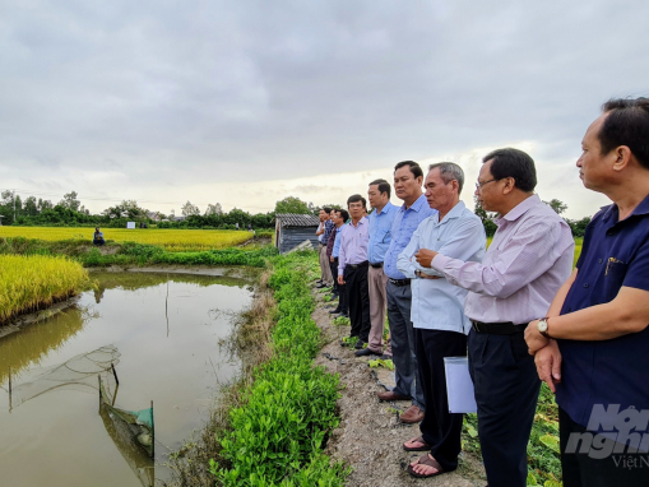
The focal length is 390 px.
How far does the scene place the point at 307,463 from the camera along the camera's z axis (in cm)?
275

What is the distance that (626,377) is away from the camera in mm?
1220

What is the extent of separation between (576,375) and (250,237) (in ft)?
86.3

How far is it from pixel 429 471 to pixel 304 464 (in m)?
0.95

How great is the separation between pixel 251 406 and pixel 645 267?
2832 millimetres

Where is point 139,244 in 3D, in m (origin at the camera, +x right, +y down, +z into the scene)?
(-9.21, 0.04, 18.32)

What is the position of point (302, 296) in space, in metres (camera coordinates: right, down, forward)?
(-0.49, 1.11, 8.10)

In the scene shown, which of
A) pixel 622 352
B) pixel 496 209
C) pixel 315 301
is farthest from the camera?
pixel 315 301

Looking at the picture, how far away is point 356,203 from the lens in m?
4.91

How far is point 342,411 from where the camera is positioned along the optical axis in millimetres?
3341

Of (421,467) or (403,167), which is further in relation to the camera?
(403,167)

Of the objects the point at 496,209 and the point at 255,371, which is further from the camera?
the point at 255,371

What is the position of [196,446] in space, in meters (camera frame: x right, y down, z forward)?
(-1.16, 1.84, 3.39)

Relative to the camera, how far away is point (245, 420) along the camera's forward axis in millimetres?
2990

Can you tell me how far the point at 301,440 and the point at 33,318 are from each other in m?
7.95

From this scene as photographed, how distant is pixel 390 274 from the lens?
3.14m

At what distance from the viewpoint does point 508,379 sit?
67.6 inches

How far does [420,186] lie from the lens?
3244 millimetres

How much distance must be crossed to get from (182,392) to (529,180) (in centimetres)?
475

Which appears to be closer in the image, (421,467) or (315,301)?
(421,467)

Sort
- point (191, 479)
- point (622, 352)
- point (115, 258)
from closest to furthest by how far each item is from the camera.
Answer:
point (622, 352)
point (191, 479)
point (115, 258)

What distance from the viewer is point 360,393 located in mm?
3466

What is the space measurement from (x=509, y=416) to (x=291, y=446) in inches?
62.8
